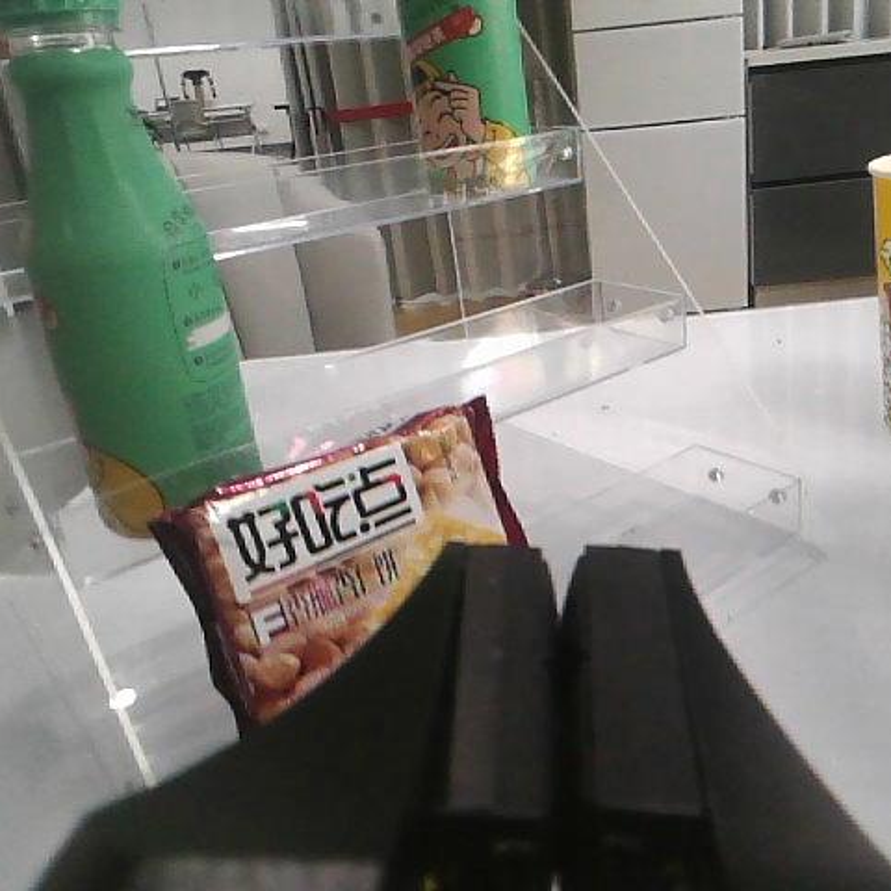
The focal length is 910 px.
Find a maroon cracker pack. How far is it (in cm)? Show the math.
Pixel: (296, 557)
Opposite edges: (201, 620), (506, 498)
Size in the image = √((506 - 201)² + (620 - 498)²) = 328 px
Physical size ≈ 13.2 cm
Depth = focal length · physical size / size in the image = 910 · 13.2 / 328 = 36.6 cm
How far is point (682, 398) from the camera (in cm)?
73.3
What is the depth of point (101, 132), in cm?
32.4
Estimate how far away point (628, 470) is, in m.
0.620
